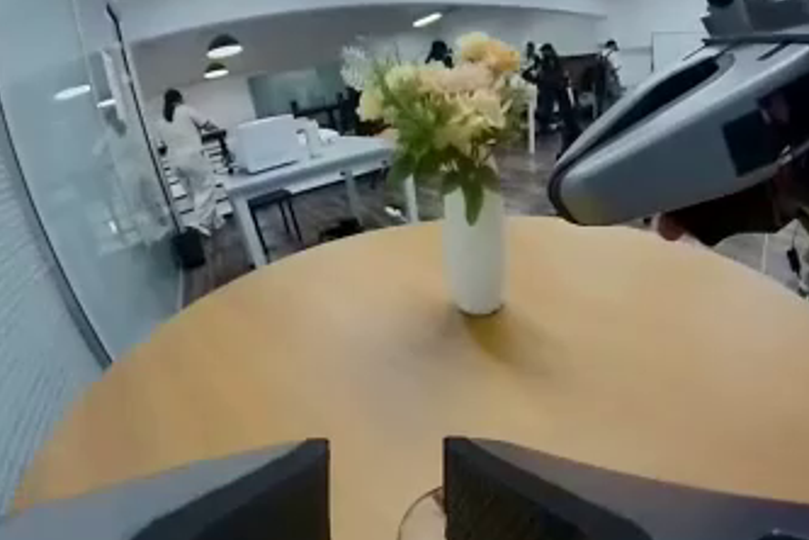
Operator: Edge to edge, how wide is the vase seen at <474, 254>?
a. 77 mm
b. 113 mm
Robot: a. 77 mm
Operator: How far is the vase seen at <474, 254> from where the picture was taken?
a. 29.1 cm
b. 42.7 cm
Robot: b. 42.7 cm
